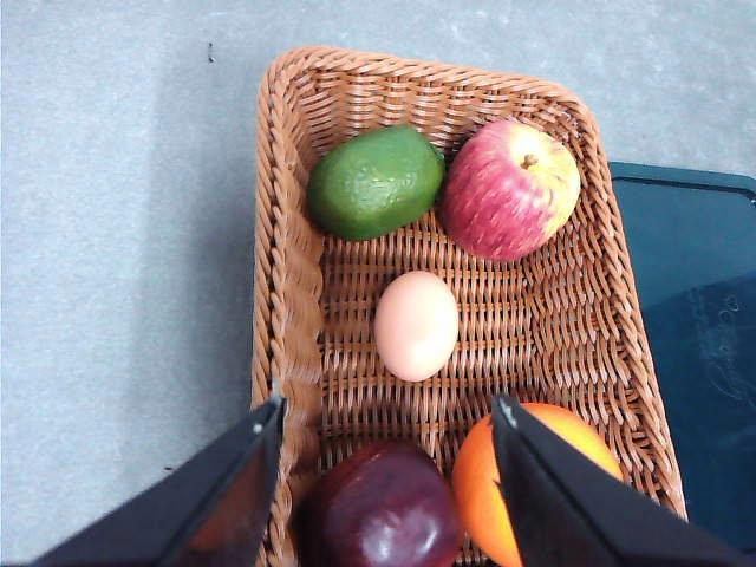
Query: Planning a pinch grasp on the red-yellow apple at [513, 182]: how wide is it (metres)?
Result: 0.068m
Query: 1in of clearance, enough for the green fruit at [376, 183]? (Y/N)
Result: N
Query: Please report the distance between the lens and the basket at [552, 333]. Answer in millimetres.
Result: 316mm
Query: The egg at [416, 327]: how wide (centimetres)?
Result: 4.3cm
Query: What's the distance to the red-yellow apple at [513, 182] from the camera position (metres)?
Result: 0.271m
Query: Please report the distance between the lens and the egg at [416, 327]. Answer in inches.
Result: 10.5in
